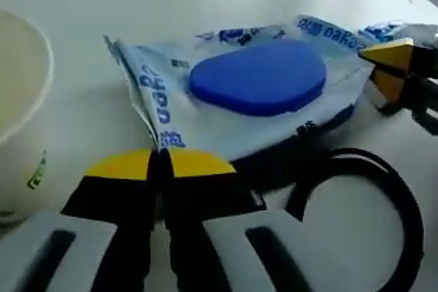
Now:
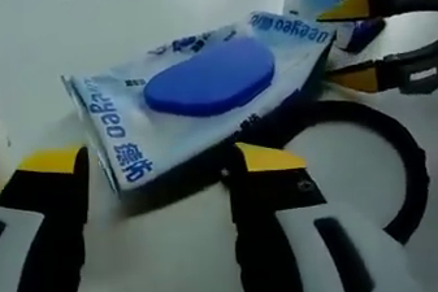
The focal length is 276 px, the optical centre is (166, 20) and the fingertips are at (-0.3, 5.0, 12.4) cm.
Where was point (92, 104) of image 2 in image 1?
[143, 76]
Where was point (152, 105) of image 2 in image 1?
[197, 93]
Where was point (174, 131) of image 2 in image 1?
[221, 127]
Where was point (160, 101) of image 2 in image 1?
[205, 90]
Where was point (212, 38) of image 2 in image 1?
[260, 34]
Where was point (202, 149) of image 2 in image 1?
[253, 151]
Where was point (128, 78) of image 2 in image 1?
[174, 57]
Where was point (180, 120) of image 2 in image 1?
[227, 114]
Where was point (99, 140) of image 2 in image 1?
[149, 120]
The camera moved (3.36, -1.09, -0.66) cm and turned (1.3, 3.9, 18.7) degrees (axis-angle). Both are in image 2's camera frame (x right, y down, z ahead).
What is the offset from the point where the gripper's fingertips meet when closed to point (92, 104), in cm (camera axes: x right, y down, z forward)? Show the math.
In image 1: (143, 76)
Lens distortion: too large to triangulate
Estimated depth ~ 17.1 cm
Right of the camera ~ -4.9 cm
Down from the camera ~ 5.6 cm
From the fingertips = (right, down, depth) - fingertips = (-4.9, 5.6, 17.1) - (-0.3, 5.0, 12.4) = (-4.6, 0.6, 4.7) cm
Between the fingers? no
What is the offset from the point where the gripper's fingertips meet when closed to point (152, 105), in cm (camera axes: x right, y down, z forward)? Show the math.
In image 1: (197, 93)
Lens distortion: small
Without the rotation = (197, 93) rotated by (-1.3, -3.9, -18.7) degrees = (201, 88)
Parallax in x = 201 - 152 = 49 px
Pixels from centre = 201 - 166 = 35 px
Depth = (focal length * move right - pixels from centre * move ahead) / parallax = (276 * 3.36 - 35 * (-0.66)) / 49 = (927.36 - (-23.1)) / 49 = 950.46 / 49 = 19.4 cm
Right of the camera ~ -1.0 cm
Down from the camera ~ 6.2 cm
From the fingertips = (right, down, depth) - fingertips = (-1.0, 6.2, 19.4) - (-0.3, 5.0, 12.4) = (-0.7, 1.2, 7.0) cm
Between the fingers? no
